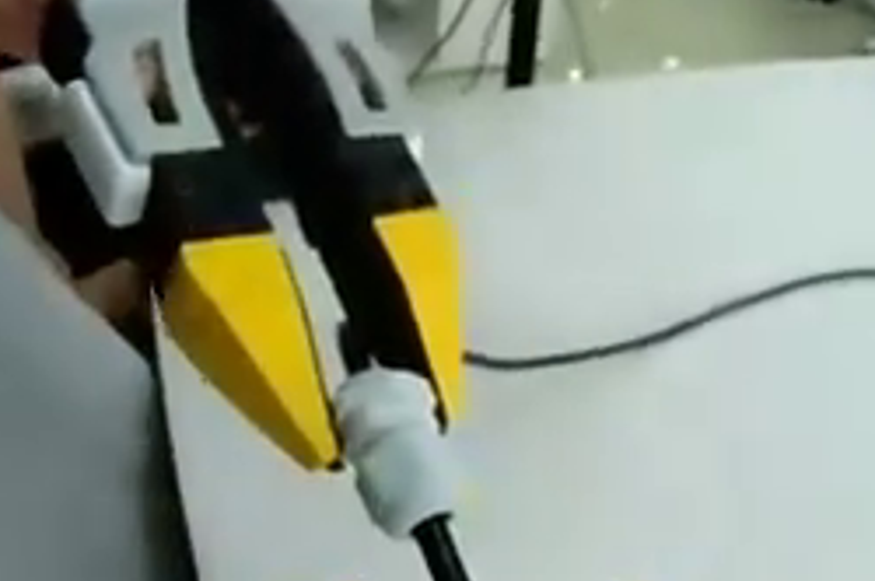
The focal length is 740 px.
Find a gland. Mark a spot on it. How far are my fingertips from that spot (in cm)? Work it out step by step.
Where the fingertips would meet: at (486, 580), depth: about 12.5 cm
Gland: at (400, 439), depth: about 13.4 cm
Forward = object depth - fingertip depth = 13.4 - 12.5 = 0.9 cm
Right of the fingertips: about -1.6 cm
Down from the fingertips: about -2.5 cm
Total distance = sqrt(forward^2 + right^2 + down^2) = sqrt(0.9^2 + (-1.6)^2 + (-2.5)^2) = 3.1 cm
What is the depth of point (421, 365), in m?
0.15
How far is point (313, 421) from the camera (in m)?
0.14
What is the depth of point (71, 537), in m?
0.27
